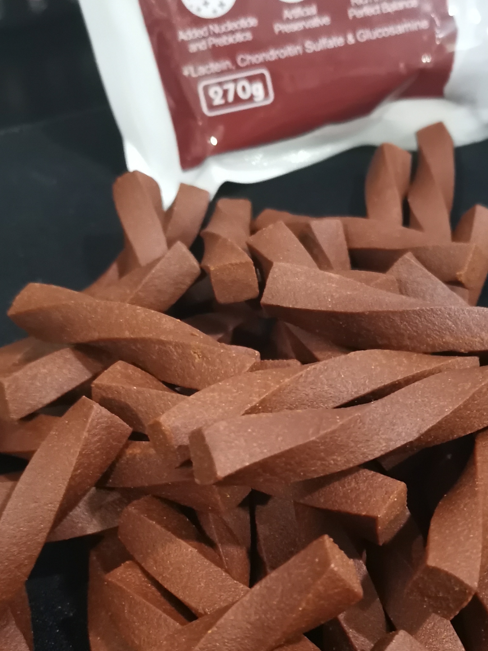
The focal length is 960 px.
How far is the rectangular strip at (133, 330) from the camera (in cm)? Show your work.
Edges: (17, 295), (243, 372)
Actual size ≈ 6.0 cm
Apparent size = √((243 − 17)² + (372 − 295)²) = 239 px
Distance from the camera = focal length × actual size / apparent size = 960 × 6.0 / 239 = 24.1 cm
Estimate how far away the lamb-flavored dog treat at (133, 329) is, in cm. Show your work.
Edges: (16, 296), (243, 372)
Actual size ≈ 6.0 cm
Apparent size = √((243 − 16)² + (372 − 296)²) = 239 px
Distance from the camera = focal length × actual size / apparent size = 960 × 6.0 / 239 = 24.1 cm
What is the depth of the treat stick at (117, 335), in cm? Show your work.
Edges: (17, 296), (243, 372)
Actual size ≈ 6.0 cm
Apparent size = √((243 − 17)² + (372 − 296)²) = 238 px
Distance from the camera = focal length × actual size / apparent size = 960 × 6.0 / 238 = 24.2 cm
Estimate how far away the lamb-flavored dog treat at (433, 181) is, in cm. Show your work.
Edges: (441, 122), (433, 239)
Actual size ≈ 3.3 cm
Apparent size = √((441 − 433)² + (239 − 122)²) = 117 px
Distance from the camera = focal length × actual size / apparent size = 960 × 3.3 / 117 = 27.1 cm
